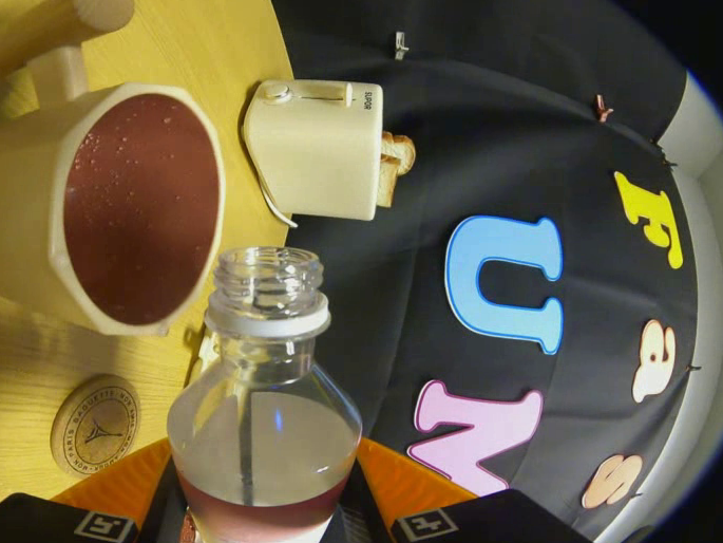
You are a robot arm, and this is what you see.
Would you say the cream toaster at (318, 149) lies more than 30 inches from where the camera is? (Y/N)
N
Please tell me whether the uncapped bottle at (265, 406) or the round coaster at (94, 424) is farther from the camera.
the round coaster
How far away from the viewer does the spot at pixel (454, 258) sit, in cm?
71.2 centimeters
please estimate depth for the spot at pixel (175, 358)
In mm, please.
269 millimeters
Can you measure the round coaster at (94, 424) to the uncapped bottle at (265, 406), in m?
0.160 meters
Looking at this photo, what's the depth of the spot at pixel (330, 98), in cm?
34.6 centimeters
